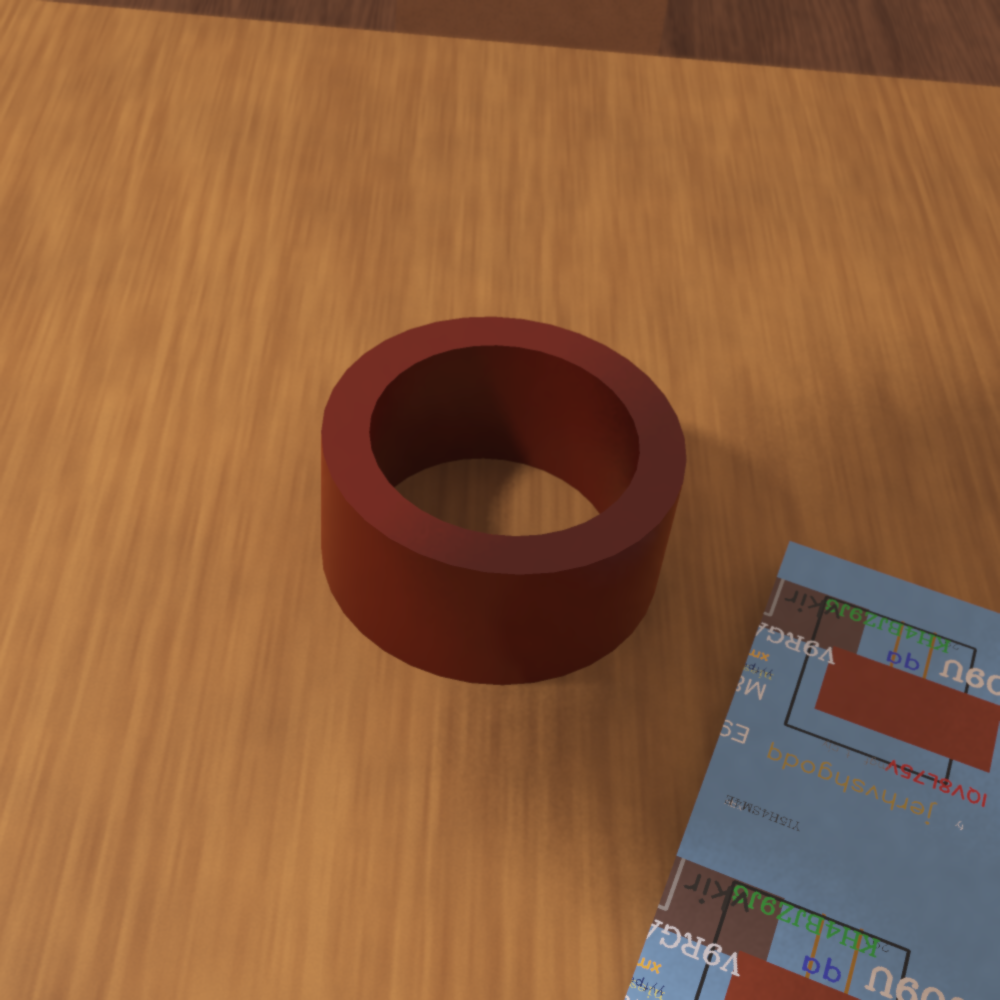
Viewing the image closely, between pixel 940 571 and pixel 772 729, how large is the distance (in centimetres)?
9.7

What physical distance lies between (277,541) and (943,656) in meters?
0.196

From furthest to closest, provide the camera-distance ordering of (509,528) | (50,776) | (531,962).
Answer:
(509,528), (50,776), (531,962)

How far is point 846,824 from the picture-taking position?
37.7 cm

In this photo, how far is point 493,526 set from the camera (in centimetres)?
45.4

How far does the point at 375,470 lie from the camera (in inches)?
15.72

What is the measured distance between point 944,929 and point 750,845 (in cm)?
5.0

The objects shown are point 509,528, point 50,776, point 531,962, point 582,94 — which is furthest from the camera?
point 582,94

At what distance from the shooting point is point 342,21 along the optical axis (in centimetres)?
214.8

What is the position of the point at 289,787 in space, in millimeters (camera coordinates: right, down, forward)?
(-55, 75, 385)

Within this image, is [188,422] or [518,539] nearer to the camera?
[518,539]

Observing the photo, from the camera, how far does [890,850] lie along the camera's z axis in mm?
373

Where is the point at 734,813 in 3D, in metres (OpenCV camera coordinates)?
(0.060, 0.080, 0.376)

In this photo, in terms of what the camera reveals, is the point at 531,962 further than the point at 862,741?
No

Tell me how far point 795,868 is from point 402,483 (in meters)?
0.172

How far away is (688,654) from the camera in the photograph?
42.7cm

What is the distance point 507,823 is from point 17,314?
25.1 cm

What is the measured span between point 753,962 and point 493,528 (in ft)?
0.518

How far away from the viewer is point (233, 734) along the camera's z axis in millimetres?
394

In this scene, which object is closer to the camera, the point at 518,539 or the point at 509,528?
the point at 518,539

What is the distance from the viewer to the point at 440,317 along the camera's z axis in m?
0.520

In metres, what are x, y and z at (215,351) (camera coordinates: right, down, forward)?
(-0.096, -0.050, 0.498)

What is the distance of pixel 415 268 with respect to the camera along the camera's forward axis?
1.764 feet
